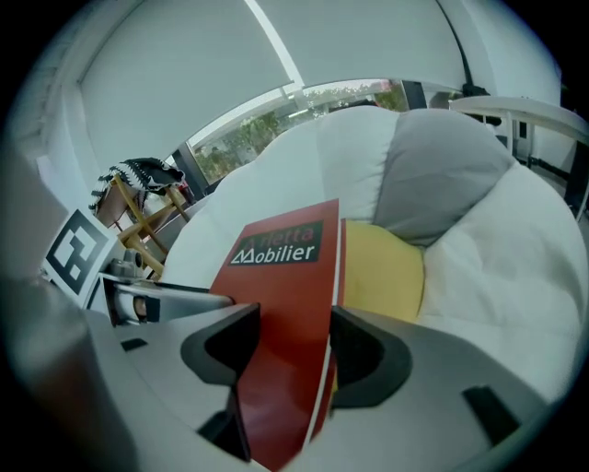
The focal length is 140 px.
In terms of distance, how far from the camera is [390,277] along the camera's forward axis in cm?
15.8

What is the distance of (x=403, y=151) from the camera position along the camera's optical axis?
20.4 cm

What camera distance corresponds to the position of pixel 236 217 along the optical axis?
40.8cm

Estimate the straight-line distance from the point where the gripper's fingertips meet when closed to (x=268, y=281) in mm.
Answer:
25

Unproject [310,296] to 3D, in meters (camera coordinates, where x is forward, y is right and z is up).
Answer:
(0.096, 0.009, -0.043)

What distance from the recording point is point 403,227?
214mm

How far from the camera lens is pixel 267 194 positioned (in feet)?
1.34

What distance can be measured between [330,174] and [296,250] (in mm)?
288

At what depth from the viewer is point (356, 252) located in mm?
218

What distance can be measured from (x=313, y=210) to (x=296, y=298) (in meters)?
0.09

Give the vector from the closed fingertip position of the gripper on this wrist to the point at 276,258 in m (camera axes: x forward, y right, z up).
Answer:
(0.018, -0.013, 0.034)

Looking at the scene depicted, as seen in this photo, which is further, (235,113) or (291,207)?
(235,113)

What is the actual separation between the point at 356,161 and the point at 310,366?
36.2 centimetres

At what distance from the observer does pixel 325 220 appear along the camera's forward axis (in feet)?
0.42

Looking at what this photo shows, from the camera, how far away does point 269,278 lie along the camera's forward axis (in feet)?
0.38

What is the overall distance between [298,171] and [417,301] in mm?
394

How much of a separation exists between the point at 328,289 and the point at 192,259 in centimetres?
36.1

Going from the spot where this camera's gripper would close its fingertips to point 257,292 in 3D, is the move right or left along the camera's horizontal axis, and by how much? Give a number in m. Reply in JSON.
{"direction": "left", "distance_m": 0.029}

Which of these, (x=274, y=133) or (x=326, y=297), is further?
(x=274, y=133)

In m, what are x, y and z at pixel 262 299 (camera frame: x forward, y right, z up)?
(0.107, -0.030, -0.051)

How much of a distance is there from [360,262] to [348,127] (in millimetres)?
339

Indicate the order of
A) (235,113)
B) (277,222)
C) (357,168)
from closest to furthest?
1. (277,222)
2. (357,168)
3. (235,113)

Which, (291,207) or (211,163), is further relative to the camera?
(211,163)

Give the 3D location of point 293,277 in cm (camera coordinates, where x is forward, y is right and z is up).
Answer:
(10.9, -0.4, -3.2)

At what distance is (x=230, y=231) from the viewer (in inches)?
15.73

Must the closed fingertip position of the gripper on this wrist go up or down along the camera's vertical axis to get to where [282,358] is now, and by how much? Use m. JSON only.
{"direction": "down", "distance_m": 0.027}

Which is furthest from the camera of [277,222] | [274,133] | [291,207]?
[274,133]
